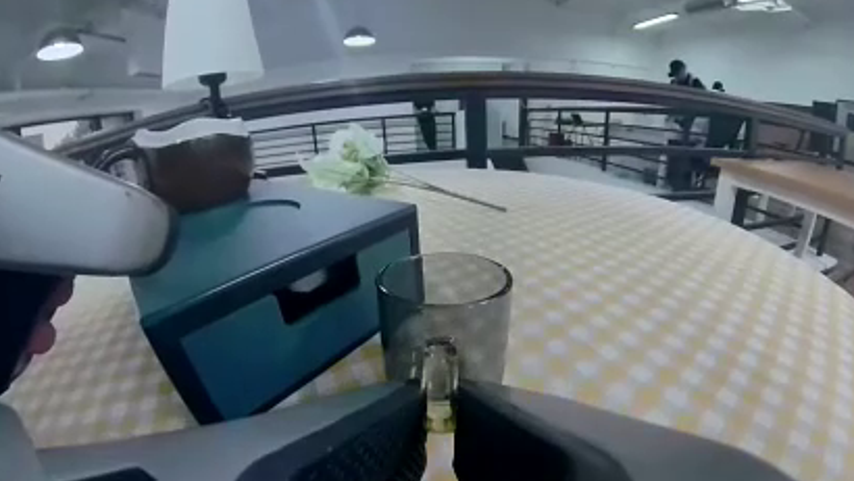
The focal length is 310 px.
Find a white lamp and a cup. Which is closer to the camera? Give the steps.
White lamp: pixel (209, 23), depth ≈ 32.1 cm
Cup: pixel (436, 317), depth ≈ 11.1 cm
Depths: 11.1 < 32.1
Answer: cup
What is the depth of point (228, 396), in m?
0.105
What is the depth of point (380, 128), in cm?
541.2
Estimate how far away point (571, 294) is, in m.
0.206
